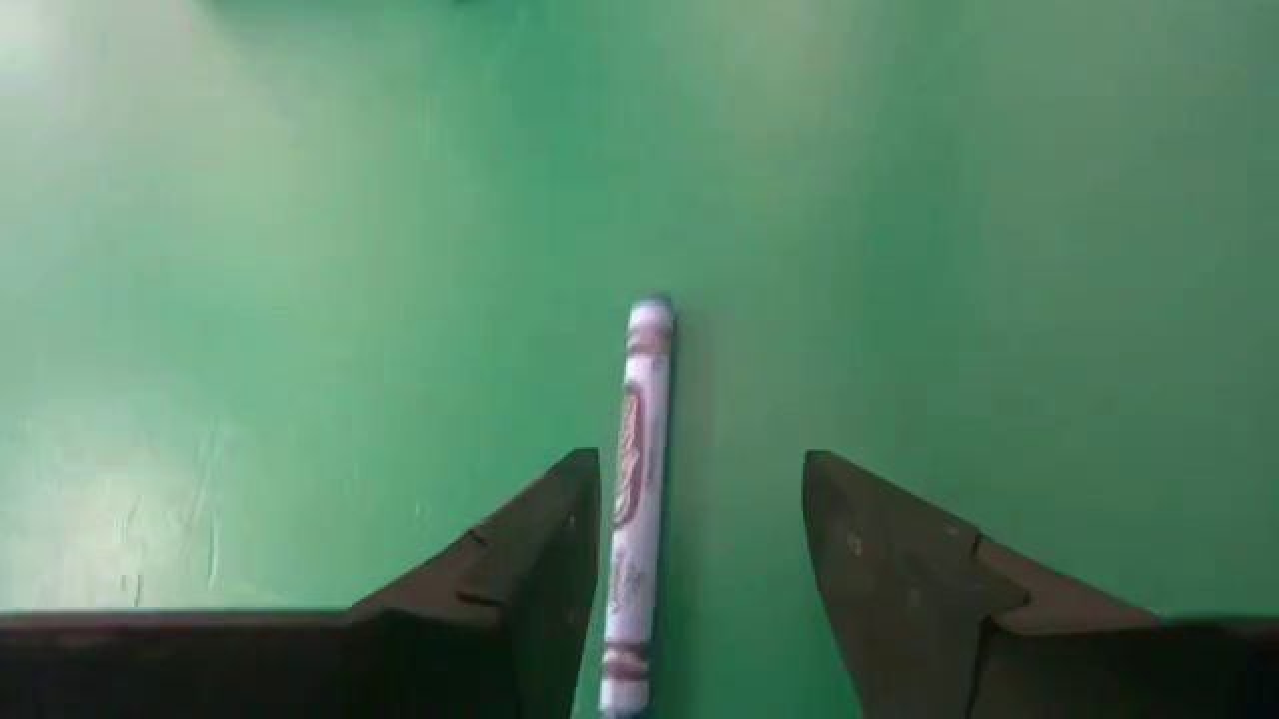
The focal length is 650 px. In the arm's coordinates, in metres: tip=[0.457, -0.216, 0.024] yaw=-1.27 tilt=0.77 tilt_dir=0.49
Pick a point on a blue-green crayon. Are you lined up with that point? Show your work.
Blue-green crayon: at (636, 500)
Where the gripper would land if lowered vertically: (714, 498)
Error right in the image ≈ -0.014 m
Error up in the image ≈ -0.001 m
Image right, in the arm's axes = (cos(yaw), sin(yaw)) = (cos(-1.27), sin(-1.27)) = (0.296, -0.955)
Image up, in the arm's axes = (-sin(yaw), cos(yaw)) = (0.955, 0.296)
Move = error right × image right + error up × image up = -0.014 × (0.296, -0.955) + (-0.001) × (0.955, 0.296) = (-0.005, 0.013) m
Goal = tip + move = (0.457, -0.216) + (-0.005, 0.013) = (0.452, -0.203) m
Length of the move = √((-0.005)² + 0.013²) = 0.014 m
Lined up (within 0.02 m)? 0.014 < 0.02, so yes
